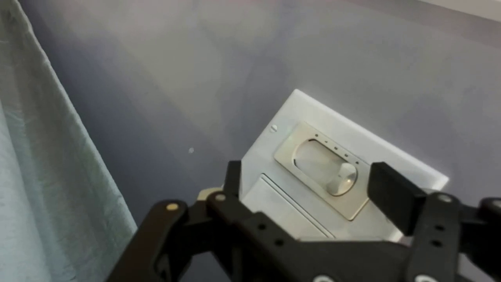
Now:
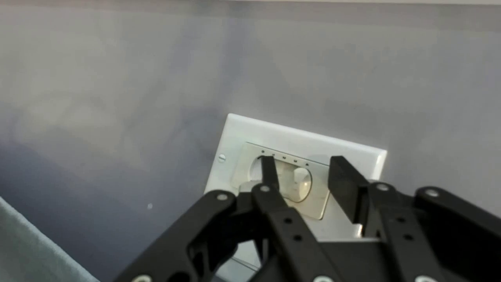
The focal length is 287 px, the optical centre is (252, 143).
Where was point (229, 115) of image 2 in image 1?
[295, 90]
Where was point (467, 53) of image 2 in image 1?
out of view
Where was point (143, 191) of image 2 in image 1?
[190, 135]
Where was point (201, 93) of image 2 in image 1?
[275, 62]
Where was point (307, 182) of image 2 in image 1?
[351, 179]
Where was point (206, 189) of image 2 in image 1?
[248, 153]
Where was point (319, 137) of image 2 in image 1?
[380, 140]
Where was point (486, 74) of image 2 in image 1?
out of view
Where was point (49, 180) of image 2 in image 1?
[113, 99]
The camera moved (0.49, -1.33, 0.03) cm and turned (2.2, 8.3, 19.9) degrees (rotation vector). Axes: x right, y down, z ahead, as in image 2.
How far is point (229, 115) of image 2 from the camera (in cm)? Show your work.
In image 1: (295, 90)
Lens distortion: small
With the camera's turn undone = (295, 90) rotated by (-2.2, -8.3, -19.9) degrees = (235, 97)
Shift in y = 97 - 115 = -18 px
Pixels from centre = 97 - 143 = -46 px
Depth = (focal length * move down - pixels from centre * move ahead) / shift = (287 * (-1.33) - (-46) * 0.03) / (-18) = (-381.71 - (-1.38)) / (-18) = -380.33 / (-18) = 21.1 cm
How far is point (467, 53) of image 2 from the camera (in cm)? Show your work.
In image 1: out of view, so can't triangulate
Depth ~ 15.8 cm
